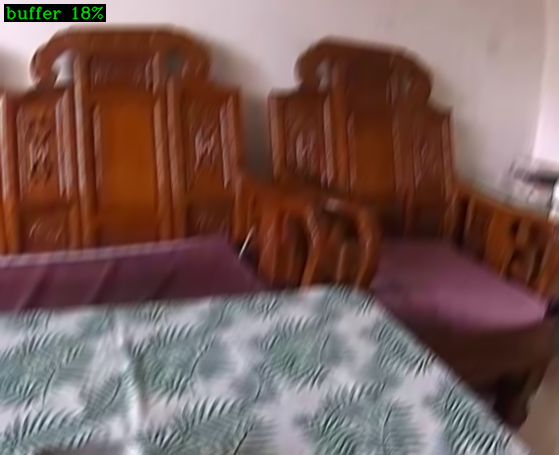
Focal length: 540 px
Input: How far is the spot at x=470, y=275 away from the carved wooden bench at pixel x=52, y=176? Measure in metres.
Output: The actual distance between the spot at x=470, y=275 and the carved wooden bench at pixel x=52, y=176 is close to 1.25 m.
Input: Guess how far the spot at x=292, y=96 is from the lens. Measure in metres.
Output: The z-distance from the camera to the spot at x=292, y=96 is 1.68 m.
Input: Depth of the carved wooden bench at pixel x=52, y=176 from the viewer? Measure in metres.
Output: The camera depth at the carved wooden bench at pixel x=52, y=176 is 1.42 m.
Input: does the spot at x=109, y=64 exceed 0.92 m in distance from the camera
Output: Yes
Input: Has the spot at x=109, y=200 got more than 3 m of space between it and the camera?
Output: No
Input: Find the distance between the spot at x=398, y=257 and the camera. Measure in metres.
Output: Looking through the camera, the spot at x=398, y=257 is about 1.59 m away.
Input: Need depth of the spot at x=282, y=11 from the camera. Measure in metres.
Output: The distance from the camera to the spot at x=282, y=11 comes out to 1.65 m.
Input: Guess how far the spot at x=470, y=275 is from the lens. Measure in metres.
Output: Measured from the camera, the spot at x=470, y=275 is 1.54 m away.
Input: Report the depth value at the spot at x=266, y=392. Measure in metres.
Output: The camera is separated from the spot at x=266, y=392 by 0.72 m.
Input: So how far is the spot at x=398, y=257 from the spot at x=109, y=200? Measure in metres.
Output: Going straight from the spot at x=398, y=257 to the spot at x=109, y=200 covers 0.87 m.
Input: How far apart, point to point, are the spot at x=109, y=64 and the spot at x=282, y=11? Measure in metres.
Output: Measured point to point, the spot at x=109, y=64 and the spot at x=282, y=11 are 0.58 m apart.
